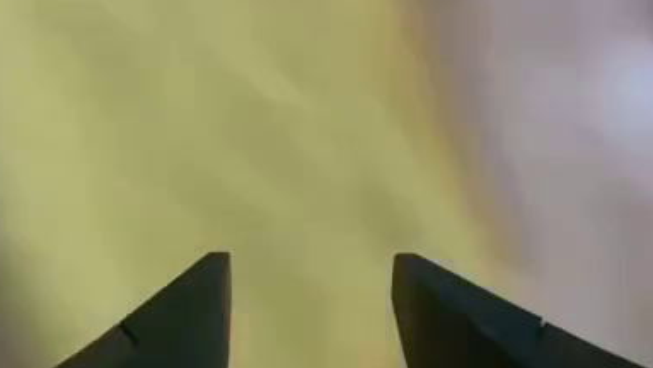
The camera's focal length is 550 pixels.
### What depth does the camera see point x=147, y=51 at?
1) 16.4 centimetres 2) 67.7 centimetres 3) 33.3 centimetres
1

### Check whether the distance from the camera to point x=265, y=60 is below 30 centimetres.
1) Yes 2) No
1

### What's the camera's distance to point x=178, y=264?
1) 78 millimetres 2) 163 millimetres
2

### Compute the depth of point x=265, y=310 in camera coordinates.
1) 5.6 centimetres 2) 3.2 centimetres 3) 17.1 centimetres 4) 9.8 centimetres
3

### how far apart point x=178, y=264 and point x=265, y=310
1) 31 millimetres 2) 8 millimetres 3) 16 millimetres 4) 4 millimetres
1

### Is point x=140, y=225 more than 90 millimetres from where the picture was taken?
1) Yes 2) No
1

